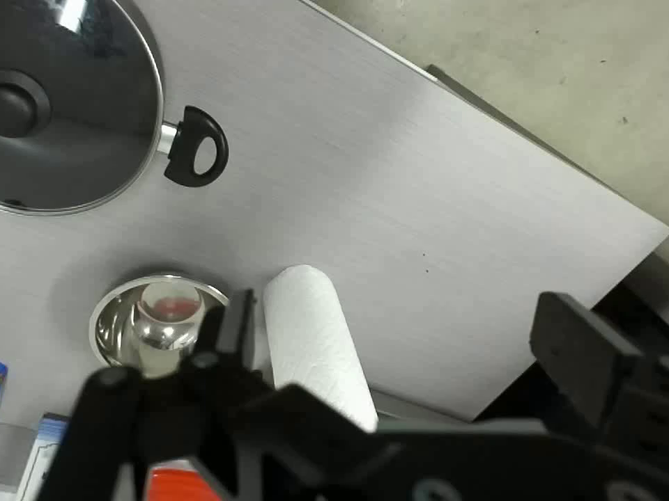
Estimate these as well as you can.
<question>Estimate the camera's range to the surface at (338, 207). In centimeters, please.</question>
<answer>61.0 cm</answer>
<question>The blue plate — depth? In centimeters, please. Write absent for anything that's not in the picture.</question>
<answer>absent</answer>
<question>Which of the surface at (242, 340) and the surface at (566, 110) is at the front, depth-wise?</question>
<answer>the surface at (242, 340)</answer>
